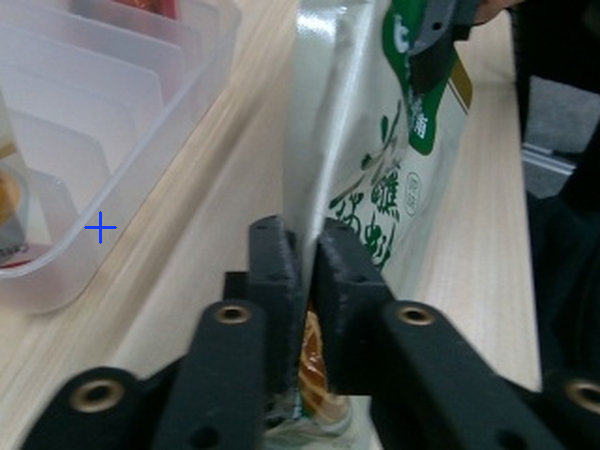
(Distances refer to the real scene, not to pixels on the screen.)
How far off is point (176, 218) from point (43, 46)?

roughly 18.4 cm

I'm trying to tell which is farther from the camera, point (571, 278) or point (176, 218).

point (571, 278)

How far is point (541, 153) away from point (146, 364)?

roughly 147.0 cm

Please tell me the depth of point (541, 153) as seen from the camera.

roughly 135.5 cm

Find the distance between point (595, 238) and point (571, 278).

roughly 4.9 cm

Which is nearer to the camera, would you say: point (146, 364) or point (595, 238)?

point (146, 364)

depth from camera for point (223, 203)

roughly 23.2 cm

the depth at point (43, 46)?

roughly 27.9 cm

